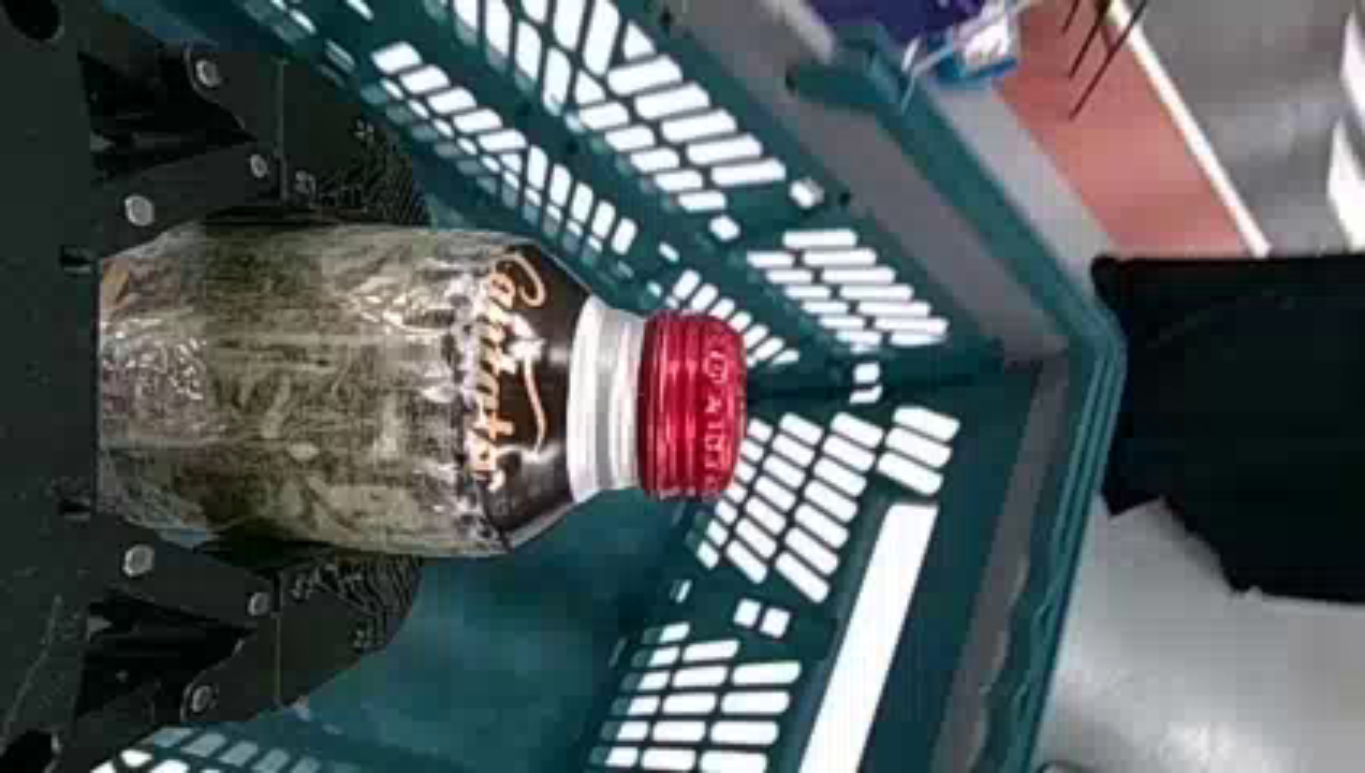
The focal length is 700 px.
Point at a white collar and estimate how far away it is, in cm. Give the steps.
Pixel: (603, 397)
Endpoints: (601, 488), (608, 308)
Apparent size = √((608 − 601)² + (488 − 308)²) = 180 px
Actual size ≈ 4.0 cm
Distance = focal length × actual size ÷ apparent size = 700 × 4.0 ÷ 180 = 15.6 cm
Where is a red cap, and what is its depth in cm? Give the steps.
Pixel: (693, 400)
Endpoints: (692, 314), (692, 497)
Apparent size = 497 − 314 = 183 px
Actual size ≈ 4.0 cm
Distance = focal length × actual size ÷ apparent size = 700 × 4.0 ÷ 183 = 15.3 cm
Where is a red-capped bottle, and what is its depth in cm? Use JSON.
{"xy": [323, 388], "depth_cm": 14.0}
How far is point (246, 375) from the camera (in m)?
0.143
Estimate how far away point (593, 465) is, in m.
0.151
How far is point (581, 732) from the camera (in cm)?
41.3
